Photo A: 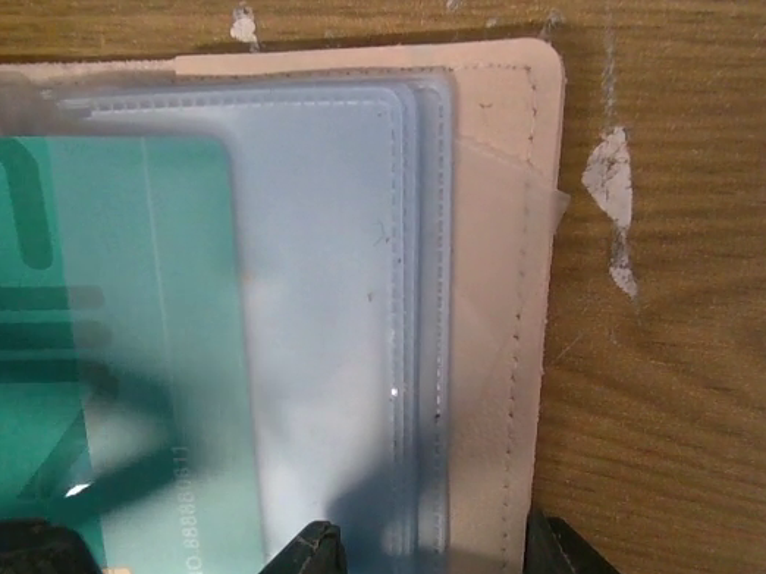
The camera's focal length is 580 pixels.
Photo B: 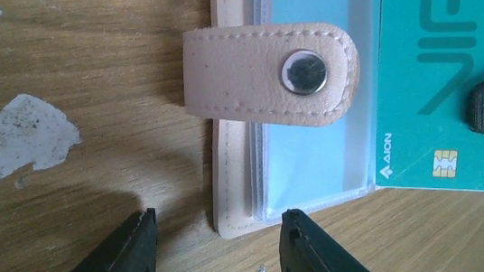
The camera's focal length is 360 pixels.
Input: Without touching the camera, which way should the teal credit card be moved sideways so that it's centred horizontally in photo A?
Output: right
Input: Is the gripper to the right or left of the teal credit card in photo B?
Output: left
